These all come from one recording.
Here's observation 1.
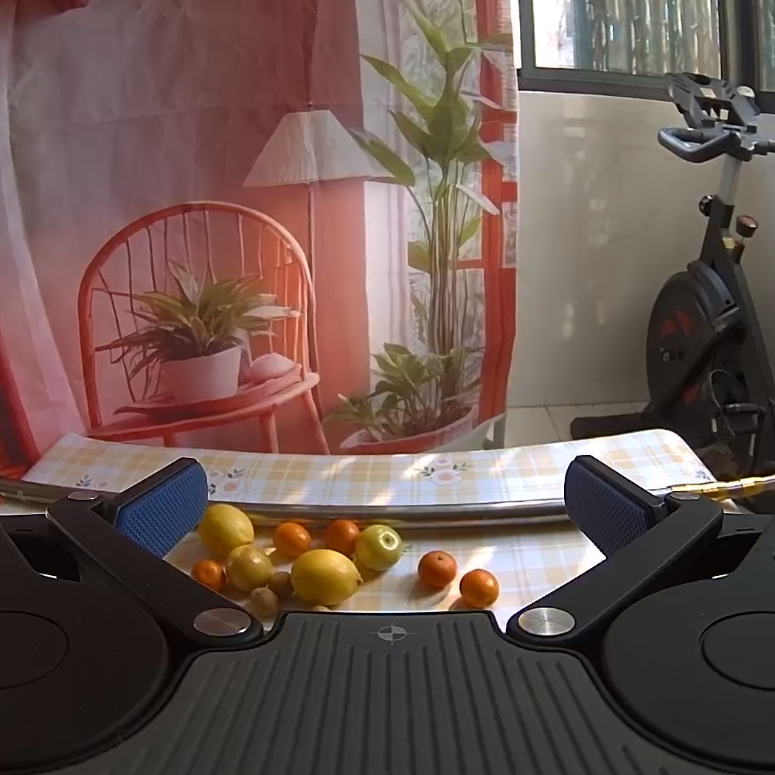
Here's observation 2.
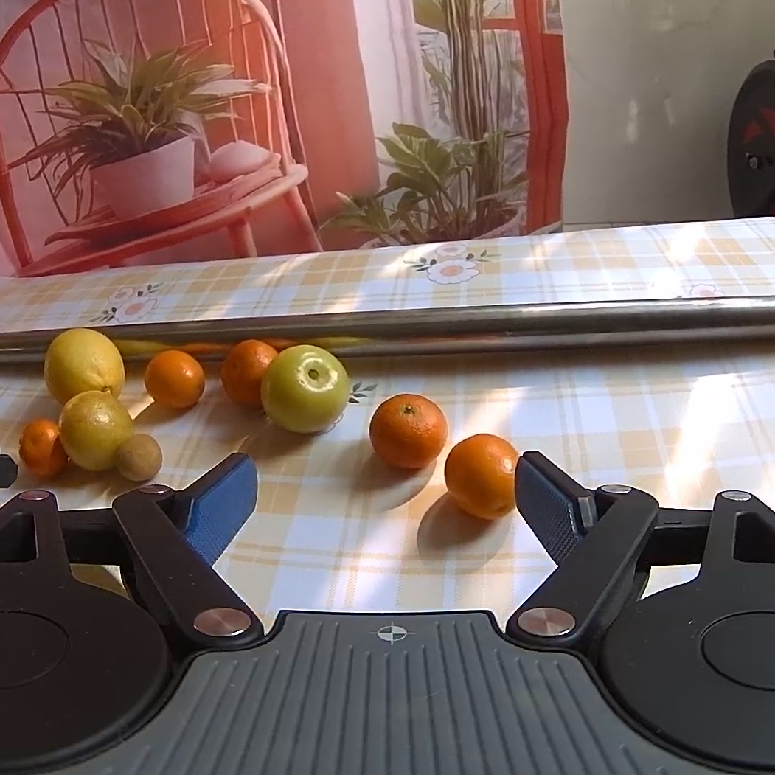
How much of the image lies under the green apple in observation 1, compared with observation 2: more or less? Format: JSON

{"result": "less"}

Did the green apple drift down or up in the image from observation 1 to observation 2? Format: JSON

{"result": "up"}

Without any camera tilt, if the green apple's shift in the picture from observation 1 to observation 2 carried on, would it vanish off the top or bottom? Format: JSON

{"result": "top"}

